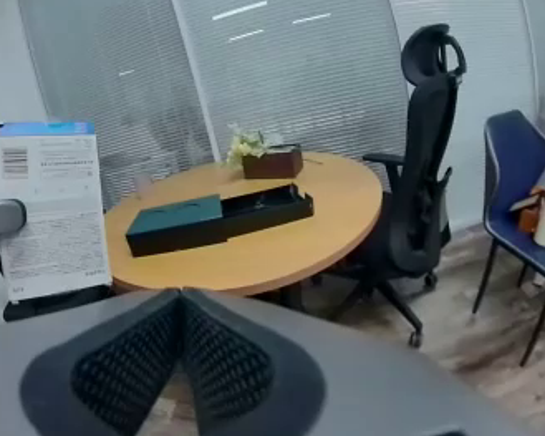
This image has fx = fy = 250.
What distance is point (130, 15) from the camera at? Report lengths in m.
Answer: Roughly 0.931m
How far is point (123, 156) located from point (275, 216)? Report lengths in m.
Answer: Roughly 1.198m
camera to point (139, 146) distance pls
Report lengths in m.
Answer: Roughly 1.298m
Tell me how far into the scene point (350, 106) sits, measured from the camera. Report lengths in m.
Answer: Roughly 1.284m
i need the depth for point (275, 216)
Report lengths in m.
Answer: Roughly 0.622m
